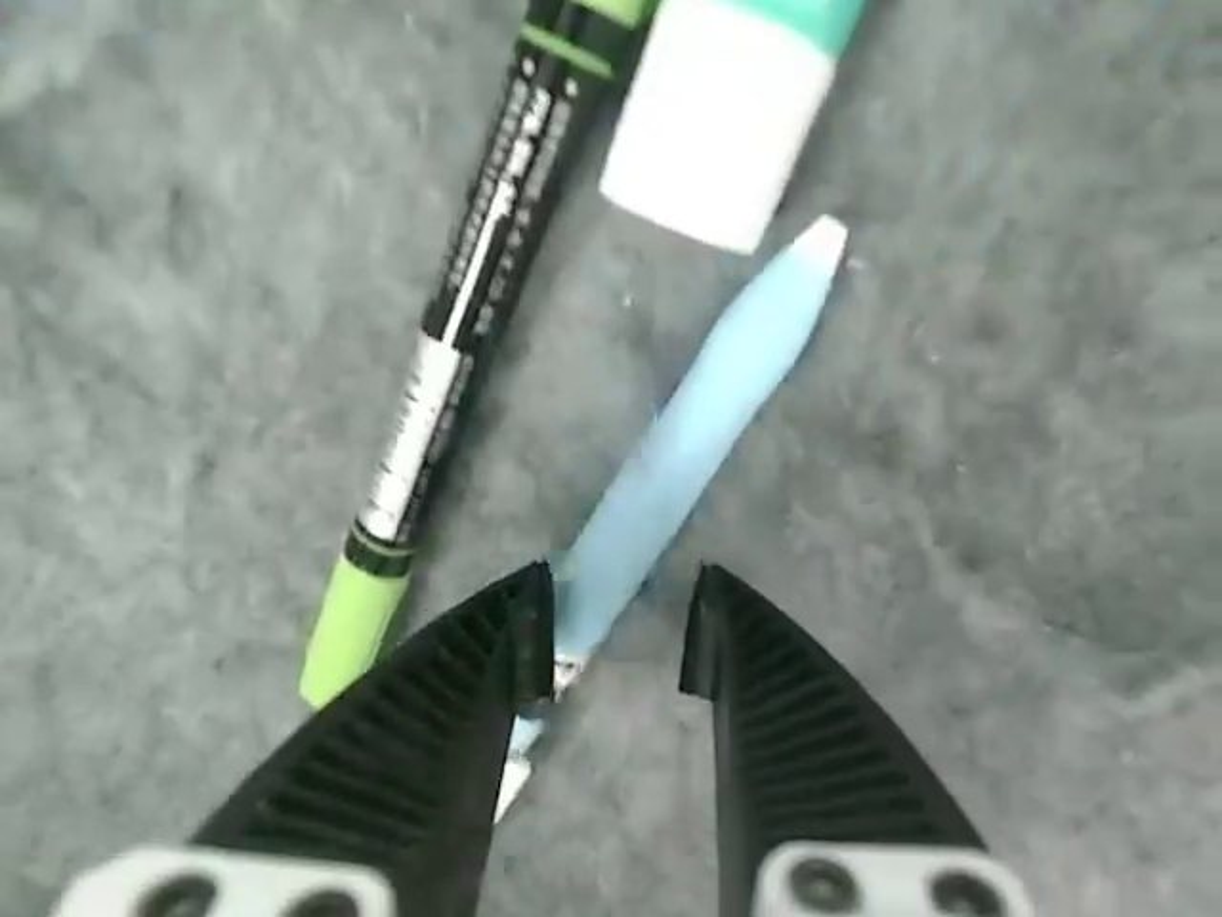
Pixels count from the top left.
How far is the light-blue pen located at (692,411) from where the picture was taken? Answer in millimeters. It's roughly 118 millimeters from the lens.
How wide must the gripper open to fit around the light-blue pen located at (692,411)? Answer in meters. 0.01 meters wide.
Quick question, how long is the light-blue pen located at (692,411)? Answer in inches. Around 3 inches long.
